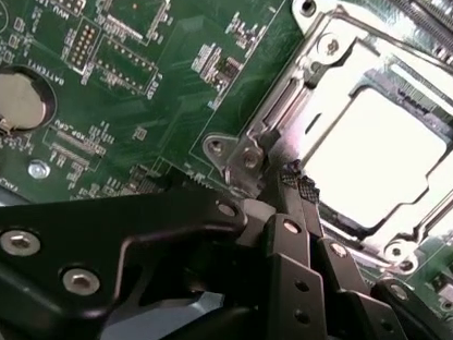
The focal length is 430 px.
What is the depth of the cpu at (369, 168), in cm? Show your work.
Real span ≈ 4.3 cm
Endpoints: (338, 212), (410, 114)
Span in pixels = √((410 − 338)² + (212 − 114)²) = 122 px
Distance = focal length × real span / span in pixels = 430 × 4.3 / 122 = 15.2 cm
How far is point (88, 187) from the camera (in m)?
0.170
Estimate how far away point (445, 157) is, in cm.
15.1
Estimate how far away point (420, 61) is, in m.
0.139
